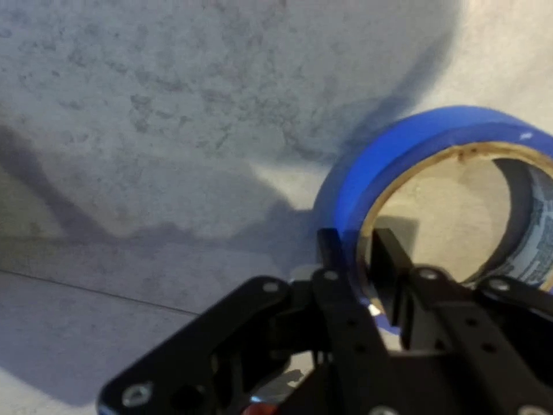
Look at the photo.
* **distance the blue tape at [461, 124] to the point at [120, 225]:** 5 inches
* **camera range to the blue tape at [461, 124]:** 5 inches
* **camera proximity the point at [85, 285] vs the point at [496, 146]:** the point at [496, 146]
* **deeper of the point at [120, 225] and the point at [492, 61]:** the point at [120, 225]
